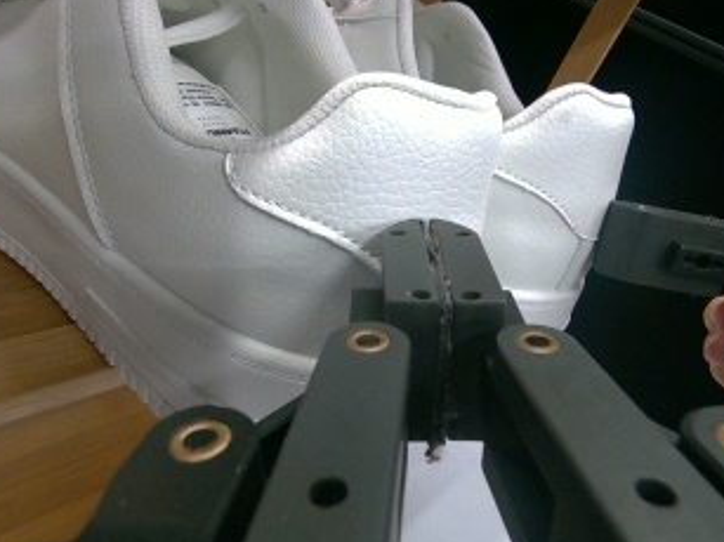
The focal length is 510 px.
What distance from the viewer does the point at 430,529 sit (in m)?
0.361

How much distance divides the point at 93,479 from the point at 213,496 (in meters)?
0.310

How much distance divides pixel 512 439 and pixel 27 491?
31.4 centimetres

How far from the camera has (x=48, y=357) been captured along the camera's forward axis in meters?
0.359

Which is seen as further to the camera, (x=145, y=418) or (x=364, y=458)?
(x=145, y=418)

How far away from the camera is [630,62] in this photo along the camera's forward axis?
1.089m

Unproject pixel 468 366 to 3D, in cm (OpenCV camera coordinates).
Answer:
(1.8, 1.6, 8.7)

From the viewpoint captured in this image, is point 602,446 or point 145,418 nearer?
point 602,446

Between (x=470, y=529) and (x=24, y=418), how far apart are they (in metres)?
0.307

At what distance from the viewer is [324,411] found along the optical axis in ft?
0.201

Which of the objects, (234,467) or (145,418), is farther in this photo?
(145,418)

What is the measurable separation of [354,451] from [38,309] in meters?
0.408

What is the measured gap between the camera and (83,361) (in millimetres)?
366

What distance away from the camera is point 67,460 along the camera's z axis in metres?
0.309

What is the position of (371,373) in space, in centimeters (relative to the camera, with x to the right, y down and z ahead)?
(0.1, 1.4, 6.8)

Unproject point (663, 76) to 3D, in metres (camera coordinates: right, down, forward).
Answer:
(0.649, -0.419, 1.056)

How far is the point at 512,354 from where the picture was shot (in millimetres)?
70

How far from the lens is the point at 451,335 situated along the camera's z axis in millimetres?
86

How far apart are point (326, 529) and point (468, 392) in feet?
0.155

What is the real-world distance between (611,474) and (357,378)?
0.104 feet

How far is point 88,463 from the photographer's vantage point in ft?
1.023
